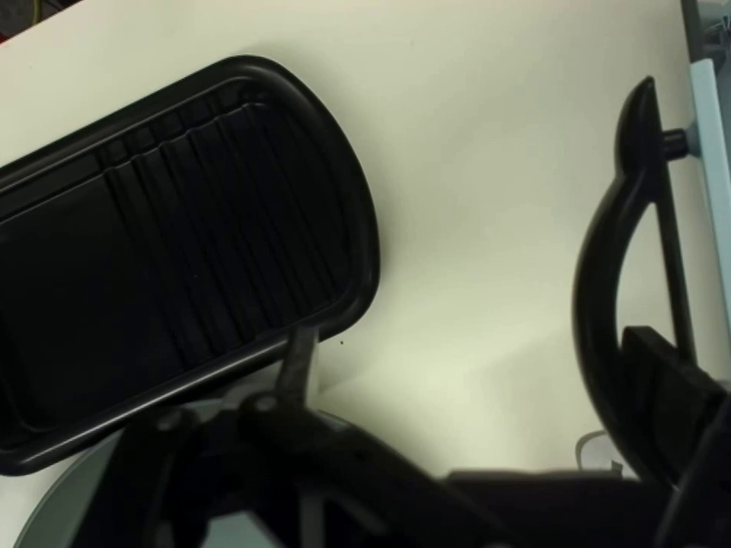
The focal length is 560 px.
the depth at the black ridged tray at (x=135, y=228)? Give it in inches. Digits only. 12.4
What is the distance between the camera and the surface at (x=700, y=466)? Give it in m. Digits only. 0.090
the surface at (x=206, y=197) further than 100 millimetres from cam Yes.
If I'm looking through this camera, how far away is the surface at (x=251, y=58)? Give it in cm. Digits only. 29.2
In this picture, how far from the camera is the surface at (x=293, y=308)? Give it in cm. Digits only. 30.5
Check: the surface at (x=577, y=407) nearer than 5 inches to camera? No.
